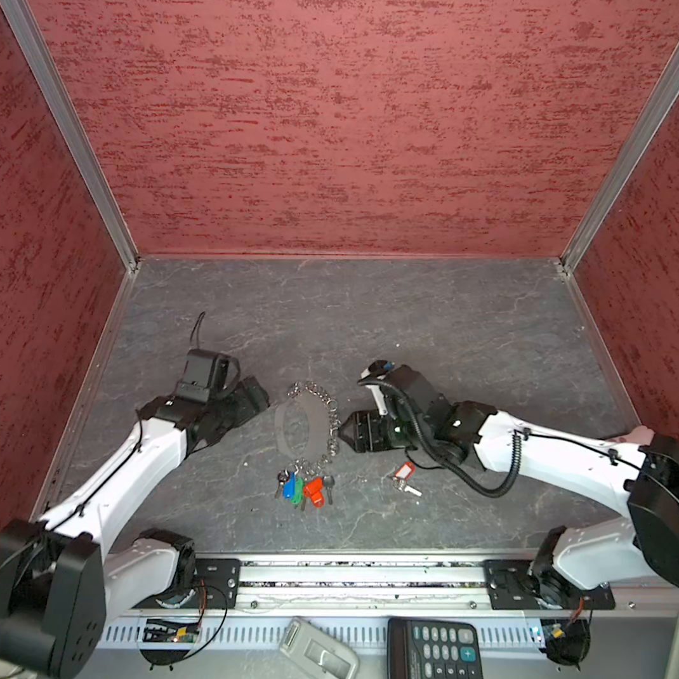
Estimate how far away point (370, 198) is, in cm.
112.5
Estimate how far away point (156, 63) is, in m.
0.88
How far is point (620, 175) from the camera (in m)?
1.05
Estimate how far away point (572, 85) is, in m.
0.92
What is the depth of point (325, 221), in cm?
118.0
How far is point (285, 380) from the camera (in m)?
1.02
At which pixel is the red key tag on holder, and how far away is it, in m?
(313, 489), 0.854 m
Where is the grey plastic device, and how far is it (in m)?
(327, 657), 0.681 m
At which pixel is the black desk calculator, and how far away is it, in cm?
(419, 652), 67.6 cm
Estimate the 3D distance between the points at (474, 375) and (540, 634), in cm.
46.3
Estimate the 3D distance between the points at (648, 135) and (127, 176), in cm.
116.3
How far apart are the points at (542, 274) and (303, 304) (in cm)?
63.2
